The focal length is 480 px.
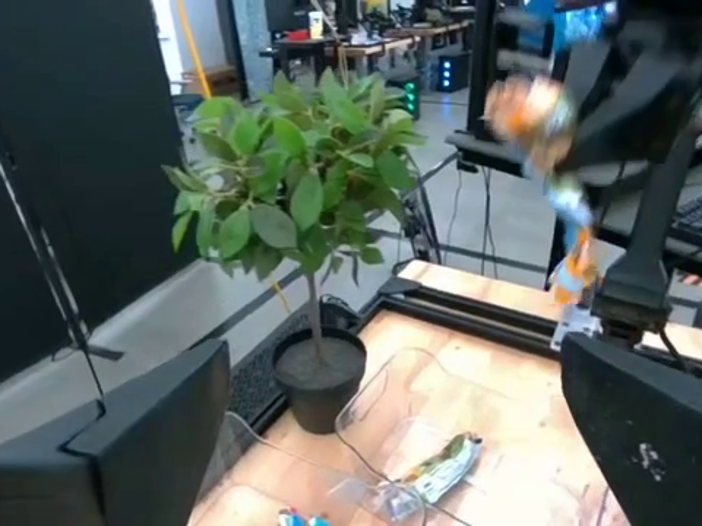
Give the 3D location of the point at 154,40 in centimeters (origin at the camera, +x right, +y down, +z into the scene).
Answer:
(-95.7, -108.4, 228.8)

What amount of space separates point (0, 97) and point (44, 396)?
1.20 metres

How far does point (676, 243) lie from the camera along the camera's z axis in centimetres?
87.2

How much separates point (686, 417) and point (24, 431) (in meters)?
2.24

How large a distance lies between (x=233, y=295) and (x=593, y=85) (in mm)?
2458

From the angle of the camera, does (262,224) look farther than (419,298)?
No

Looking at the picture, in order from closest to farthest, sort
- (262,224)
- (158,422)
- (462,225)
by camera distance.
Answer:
(158,422) < (262,224) < (462,225)

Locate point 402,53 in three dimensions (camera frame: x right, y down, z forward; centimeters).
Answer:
(61.9, -250.7, 566.7)

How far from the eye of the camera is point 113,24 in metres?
2.08

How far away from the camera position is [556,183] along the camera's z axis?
10.15 inches

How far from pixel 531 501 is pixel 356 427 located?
0.736 ft

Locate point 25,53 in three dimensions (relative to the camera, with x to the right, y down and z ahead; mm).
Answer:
(-1248, -805, 1793)

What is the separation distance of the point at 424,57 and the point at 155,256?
4.46 m

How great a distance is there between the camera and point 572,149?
0.25 meters

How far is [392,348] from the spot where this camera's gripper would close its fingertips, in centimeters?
66.2

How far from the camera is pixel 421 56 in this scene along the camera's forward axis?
5738 mm

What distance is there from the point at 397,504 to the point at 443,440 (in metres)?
0.11

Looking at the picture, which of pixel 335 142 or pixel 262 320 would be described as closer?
pixel 335 142

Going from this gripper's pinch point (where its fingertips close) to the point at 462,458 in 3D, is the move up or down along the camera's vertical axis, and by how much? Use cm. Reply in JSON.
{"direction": "down", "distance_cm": 20.8}

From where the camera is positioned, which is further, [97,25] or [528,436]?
[97,25]

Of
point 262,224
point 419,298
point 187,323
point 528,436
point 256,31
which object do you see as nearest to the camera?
point 262,224

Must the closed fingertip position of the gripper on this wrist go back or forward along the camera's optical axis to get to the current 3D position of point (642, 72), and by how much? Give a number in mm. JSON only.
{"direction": "forward", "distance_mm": 154}

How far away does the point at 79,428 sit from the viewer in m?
0.07

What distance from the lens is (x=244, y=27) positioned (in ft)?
17.05

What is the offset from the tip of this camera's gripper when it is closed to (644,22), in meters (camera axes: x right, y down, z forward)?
(0.155, -0.155, 0.155)

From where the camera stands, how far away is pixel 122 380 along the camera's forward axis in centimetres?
201.5

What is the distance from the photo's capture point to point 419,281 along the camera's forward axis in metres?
0.92
